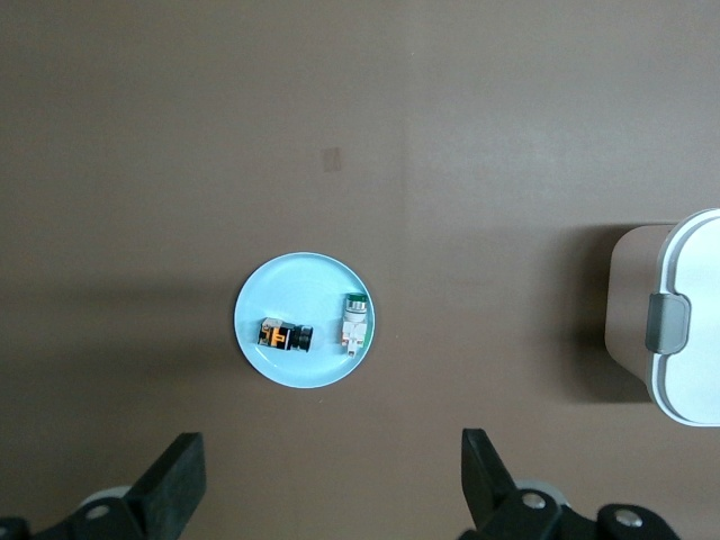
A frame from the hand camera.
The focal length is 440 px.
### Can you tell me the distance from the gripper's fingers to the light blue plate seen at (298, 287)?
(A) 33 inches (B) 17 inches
B

